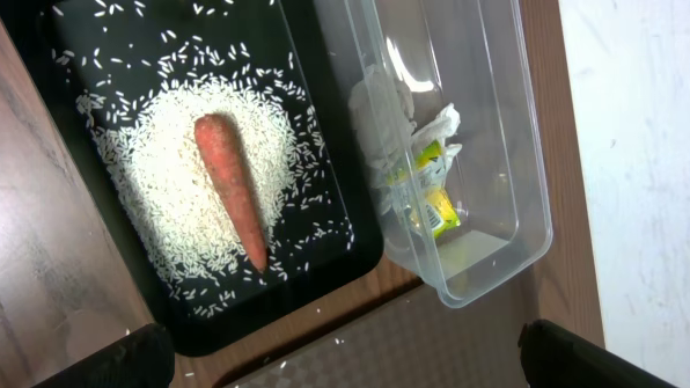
how far till the fingertips are even with the carrot at [217, 140]
Answer: Around 7.6 inches forward.
Tell me which way, left or right, the TCP should go for the carrot at [217, 140].
Answer: Left, judging by the image.
